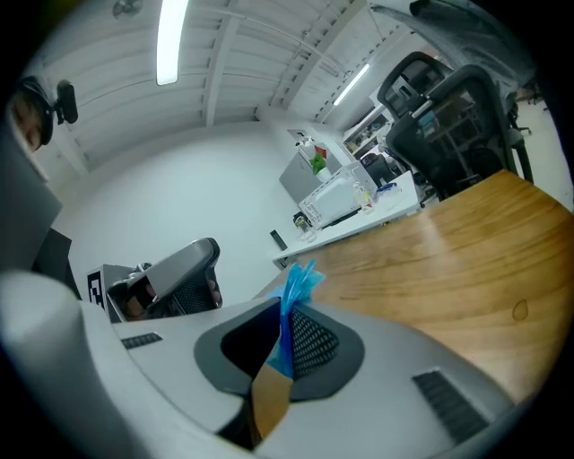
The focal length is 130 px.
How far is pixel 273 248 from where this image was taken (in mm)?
1356

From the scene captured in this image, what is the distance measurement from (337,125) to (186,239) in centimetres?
448.8

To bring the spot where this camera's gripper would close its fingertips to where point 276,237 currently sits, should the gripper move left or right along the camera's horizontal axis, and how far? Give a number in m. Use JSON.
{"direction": "left", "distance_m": 0.083}

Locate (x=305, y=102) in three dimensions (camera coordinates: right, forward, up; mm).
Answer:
(428, 2323, 2755)

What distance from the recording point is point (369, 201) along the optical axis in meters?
0.53

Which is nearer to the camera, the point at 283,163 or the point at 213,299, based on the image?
the point at 213,299

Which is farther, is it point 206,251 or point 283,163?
point 283,163

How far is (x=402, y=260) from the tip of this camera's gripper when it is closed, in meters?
0.28

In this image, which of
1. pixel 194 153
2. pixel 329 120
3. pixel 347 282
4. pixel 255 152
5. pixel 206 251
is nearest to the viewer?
pixel 206 251

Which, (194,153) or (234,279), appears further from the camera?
(194,153)

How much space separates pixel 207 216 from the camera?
1154mm

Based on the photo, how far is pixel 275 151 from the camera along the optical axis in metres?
1.85

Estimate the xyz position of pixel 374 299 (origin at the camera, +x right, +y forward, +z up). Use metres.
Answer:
(0.162, 0.204, -0.133)

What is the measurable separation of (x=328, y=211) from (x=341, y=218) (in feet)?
0.30

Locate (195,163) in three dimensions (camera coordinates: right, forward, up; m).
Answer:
(-0.998, 1.236, 0.704)

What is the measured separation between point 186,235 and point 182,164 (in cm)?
80.4

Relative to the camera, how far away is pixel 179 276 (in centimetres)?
10.5

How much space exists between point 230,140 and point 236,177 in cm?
64.2

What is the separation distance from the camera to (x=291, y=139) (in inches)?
70.96

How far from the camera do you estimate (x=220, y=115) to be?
1.57m

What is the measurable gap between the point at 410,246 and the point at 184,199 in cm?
154.0

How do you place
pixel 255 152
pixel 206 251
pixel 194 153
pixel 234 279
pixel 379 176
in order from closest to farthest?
1. pixel 206 251
2. pixel 234 279
3. pixel 194 153
4. pixel 255 152
5. pixel 379 176

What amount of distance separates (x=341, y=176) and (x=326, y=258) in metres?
0.45

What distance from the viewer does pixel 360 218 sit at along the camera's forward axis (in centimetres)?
58.7

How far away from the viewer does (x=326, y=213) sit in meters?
0.86

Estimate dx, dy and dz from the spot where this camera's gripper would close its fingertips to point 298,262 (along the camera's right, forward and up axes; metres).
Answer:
(0.078, 0.655, -0.147)

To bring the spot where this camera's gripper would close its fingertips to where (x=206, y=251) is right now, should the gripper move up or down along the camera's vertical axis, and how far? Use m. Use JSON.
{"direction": "up", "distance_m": 0.028}
